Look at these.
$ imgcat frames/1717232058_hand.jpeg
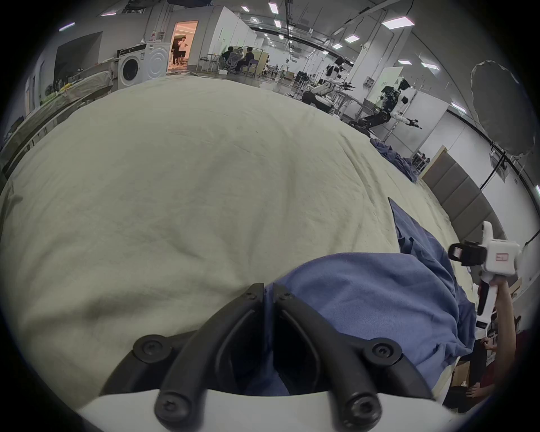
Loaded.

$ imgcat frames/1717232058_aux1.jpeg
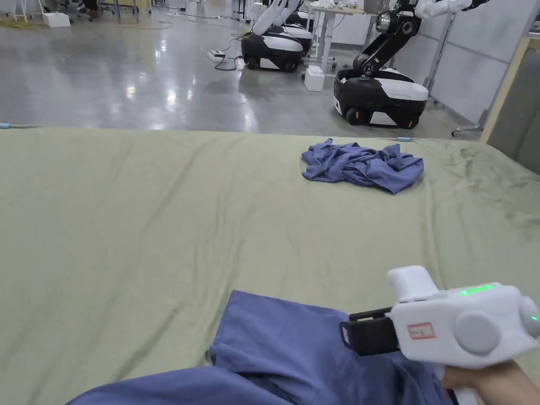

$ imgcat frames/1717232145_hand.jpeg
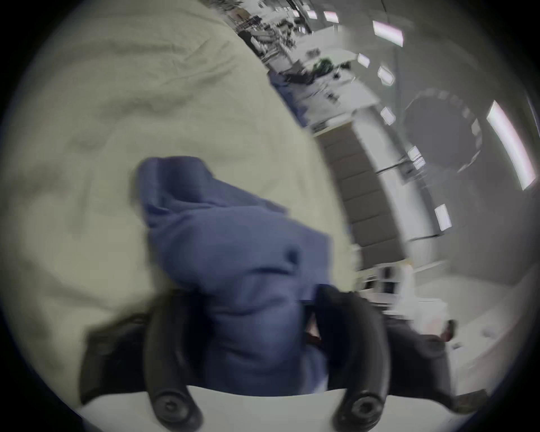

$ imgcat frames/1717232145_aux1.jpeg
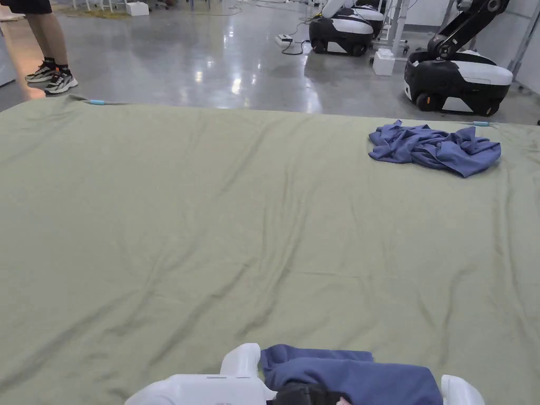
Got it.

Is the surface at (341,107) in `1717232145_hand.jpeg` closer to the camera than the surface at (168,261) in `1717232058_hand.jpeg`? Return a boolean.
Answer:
False
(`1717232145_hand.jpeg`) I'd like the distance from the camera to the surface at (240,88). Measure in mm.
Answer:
About 235 mm.
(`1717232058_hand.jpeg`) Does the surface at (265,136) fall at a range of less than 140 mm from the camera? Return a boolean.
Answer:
False
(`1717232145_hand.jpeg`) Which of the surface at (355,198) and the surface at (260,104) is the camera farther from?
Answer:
The surface at (355,198).
